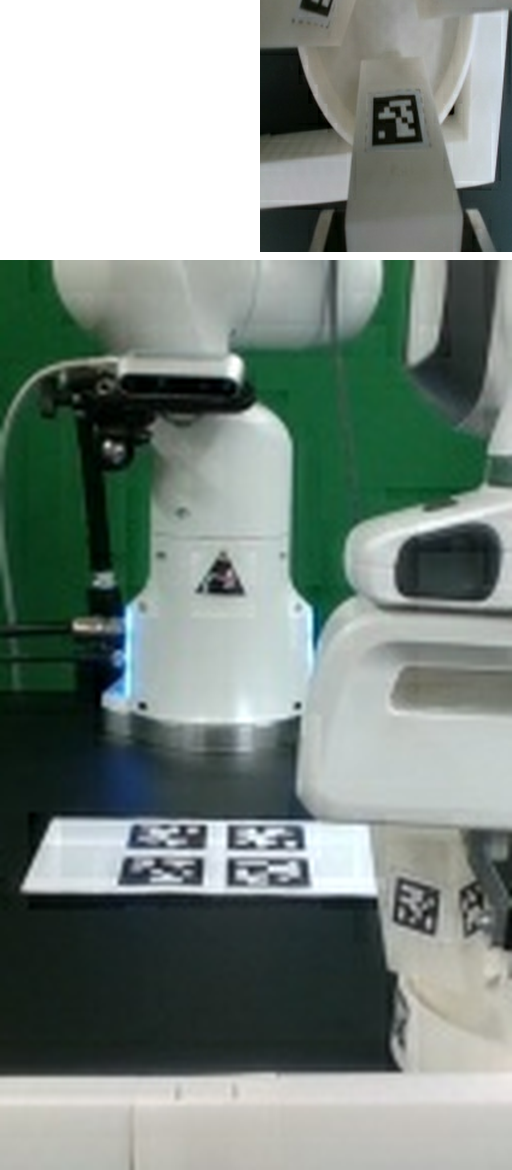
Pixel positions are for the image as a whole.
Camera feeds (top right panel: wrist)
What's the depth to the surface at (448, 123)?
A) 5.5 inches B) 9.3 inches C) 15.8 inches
A)
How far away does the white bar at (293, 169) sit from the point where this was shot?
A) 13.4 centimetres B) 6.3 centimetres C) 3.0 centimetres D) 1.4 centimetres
A)
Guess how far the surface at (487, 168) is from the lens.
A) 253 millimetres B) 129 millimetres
B)
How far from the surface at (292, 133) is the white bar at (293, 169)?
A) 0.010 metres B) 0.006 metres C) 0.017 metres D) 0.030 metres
D)
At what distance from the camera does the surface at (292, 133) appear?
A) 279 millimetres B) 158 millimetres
B)
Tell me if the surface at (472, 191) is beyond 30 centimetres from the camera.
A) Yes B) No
B)
